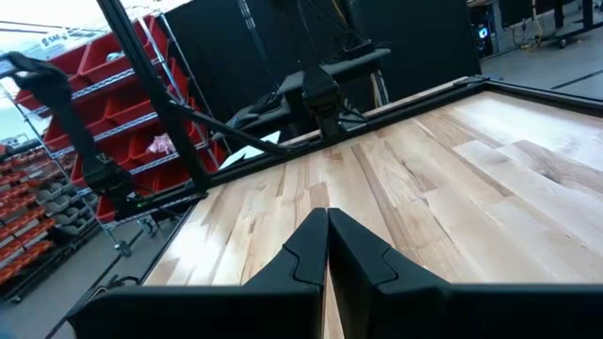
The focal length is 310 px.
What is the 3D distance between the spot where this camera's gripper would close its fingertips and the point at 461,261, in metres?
0.253

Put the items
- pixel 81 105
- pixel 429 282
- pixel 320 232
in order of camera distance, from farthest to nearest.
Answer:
pixel 81 105
pixel 320 232
pixel 429 282

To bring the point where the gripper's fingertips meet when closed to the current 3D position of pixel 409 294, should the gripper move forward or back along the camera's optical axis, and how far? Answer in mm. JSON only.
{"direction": "back", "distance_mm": 62}

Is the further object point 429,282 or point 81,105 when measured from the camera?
point 81,105

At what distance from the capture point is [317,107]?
0.722 metres

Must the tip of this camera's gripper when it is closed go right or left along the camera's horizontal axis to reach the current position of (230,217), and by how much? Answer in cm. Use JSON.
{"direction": "left", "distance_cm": 14.7}

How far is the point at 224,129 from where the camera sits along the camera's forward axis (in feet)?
2.474

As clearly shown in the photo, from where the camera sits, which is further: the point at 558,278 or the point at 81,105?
the point at 81,105

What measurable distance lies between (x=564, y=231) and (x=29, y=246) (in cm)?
419.1

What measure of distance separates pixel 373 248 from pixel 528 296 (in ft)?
0.129

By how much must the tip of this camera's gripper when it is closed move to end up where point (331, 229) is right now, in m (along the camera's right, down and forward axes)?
(-0.002, -0.002, -0.022)

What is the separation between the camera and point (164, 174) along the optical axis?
2.719 meters

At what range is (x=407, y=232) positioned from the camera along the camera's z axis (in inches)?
14.54

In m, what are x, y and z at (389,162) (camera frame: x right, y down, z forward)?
(0.160, -0.015, 0.555)

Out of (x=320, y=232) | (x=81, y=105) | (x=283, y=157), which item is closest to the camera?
(x=320, y=232)

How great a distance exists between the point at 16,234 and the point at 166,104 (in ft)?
11.649

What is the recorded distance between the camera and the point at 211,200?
2.359ft

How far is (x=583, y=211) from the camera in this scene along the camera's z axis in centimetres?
30.2

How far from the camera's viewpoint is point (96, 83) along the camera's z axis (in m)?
2.472

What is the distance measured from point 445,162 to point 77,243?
409.1 cm

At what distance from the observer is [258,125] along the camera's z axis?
1261 millimetres

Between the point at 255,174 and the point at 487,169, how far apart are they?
0.505 metres

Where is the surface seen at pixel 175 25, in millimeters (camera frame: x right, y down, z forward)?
(-1110, -1283, 2691)

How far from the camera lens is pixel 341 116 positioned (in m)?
0.849

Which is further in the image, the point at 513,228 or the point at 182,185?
the point at 182,185

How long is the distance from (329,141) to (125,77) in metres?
2.354

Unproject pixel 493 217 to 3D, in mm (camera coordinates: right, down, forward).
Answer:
(214, 53, 338)
